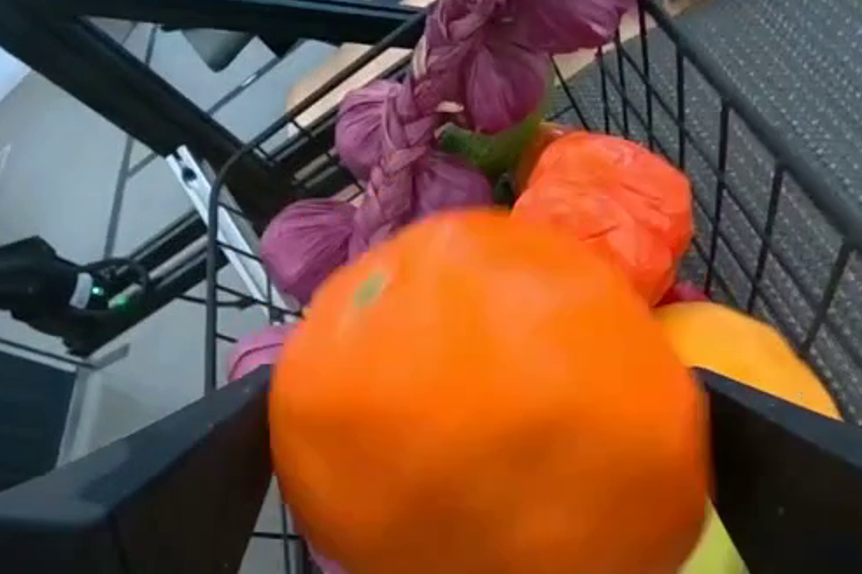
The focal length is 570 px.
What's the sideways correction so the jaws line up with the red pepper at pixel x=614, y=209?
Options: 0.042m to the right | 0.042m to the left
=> 0.042m to the right
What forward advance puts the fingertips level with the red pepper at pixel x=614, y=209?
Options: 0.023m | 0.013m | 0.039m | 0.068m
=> 0.068m
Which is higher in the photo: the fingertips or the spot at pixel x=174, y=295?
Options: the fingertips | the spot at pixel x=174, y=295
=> the spot at pixel x=174, y=295
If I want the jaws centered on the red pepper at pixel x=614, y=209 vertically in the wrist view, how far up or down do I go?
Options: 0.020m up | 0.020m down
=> 0.020m up
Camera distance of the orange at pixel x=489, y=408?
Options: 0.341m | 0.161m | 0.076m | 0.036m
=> 0.076m
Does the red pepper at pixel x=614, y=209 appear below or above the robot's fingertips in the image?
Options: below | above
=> above
